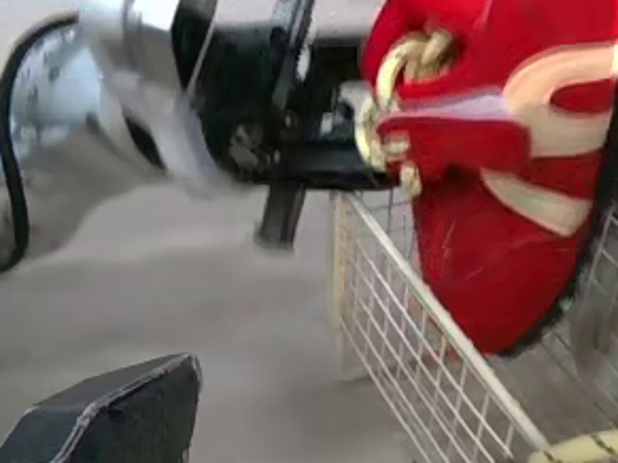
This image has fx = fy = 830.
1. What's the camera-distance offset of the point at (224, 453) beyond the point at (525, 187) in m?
0.087
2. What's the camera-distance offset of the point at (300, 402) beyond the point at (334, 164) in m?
0.053
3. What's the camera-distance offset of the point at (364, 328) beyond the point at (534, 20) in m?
0.158
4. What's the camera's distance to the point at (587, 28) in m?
0.210
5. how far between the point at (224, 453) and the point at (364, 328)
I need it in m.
0.084
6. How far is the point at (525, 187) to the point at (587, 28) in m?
0.052
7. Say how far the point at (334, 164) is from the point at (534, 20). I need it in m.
0.100
